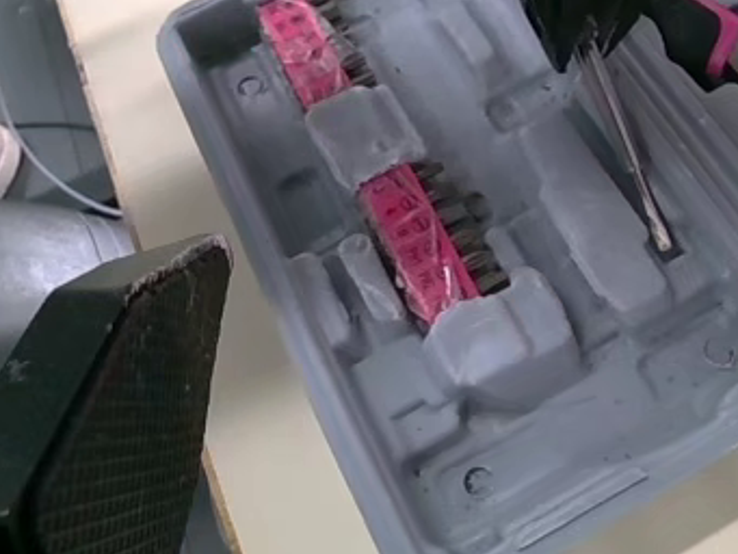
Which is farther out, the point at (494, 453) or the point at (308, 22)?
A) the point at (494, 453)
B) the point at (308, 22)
B
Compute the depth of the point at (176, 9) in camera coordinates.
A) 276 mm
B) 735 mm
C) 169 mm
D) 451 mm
A
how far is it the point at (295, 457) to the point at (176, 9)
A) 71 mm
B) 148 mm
B
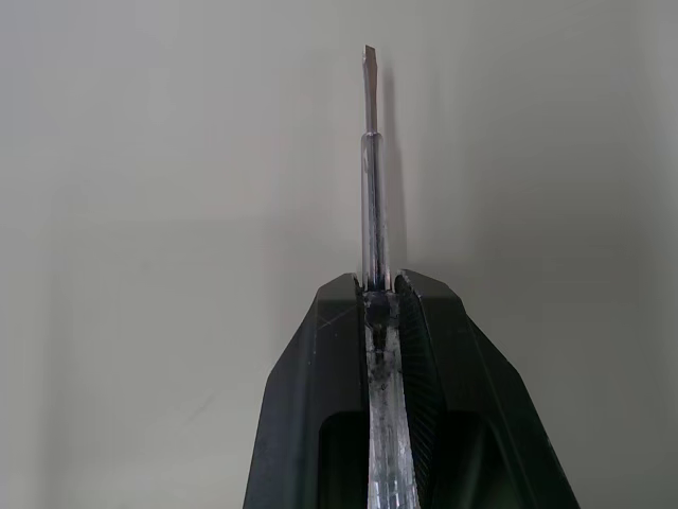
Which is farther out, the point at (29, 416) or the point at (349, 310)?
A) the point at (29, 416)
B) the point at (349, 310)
A
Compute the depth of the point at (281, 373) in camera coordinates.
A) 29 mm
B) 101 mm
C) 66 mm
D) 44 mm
C
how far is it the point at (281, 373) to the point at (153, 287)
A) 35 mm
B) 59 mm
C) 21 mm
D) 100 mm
B
